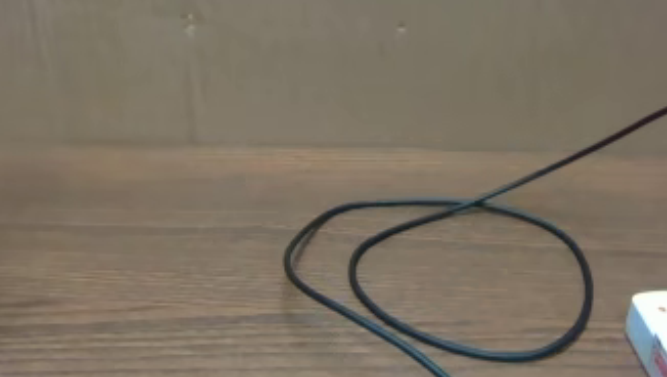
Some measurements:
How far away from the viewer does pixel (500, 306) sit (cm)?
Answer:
41.3 cm
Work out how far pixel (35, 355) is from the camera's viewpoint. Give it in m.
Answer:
0.372 m
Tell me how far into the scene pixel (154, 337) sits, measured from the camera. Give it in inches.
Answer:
15.2 in
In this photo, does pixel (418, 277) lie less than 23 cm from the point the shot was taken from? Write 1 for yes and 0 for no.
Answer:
0
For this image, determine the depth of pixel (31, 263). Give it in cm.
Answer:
45.7 cm
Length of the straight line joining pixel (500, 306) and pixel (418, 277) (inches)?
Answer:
2.2 in
